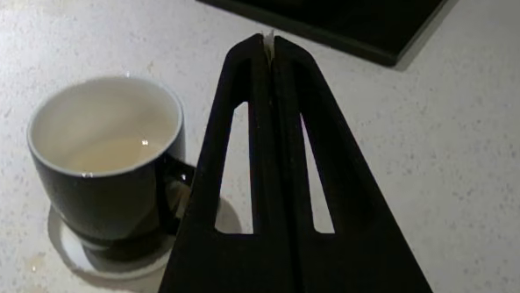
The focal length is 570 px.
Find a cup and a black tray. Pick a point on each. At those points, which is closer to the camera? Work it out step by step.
Cup: pixel (107, 125), depth: about 36.9 cm
Black tray: pixel (368, 27), depth: about 57.3 cm
Compare the depths: 36.9 < 57.3
Closer to the camera: cup
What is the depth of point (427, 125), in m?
0.470
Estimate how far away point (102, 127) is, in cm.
36.8
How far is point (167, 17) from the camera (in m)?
0.611
